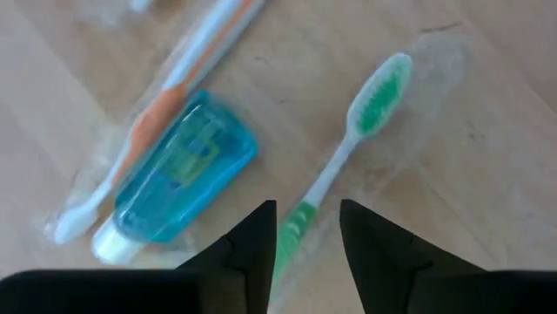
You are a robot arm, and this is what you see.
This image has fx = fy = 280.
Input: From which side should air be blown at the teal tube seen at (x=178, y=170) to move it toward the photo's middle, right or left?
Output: left
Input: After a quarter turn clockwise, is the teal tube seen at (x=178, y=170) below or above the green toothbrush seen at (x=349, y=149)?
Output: above
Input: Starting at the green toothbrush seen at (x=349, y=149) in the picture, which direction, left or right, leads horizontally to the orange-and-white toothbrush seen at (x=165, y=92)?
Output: left
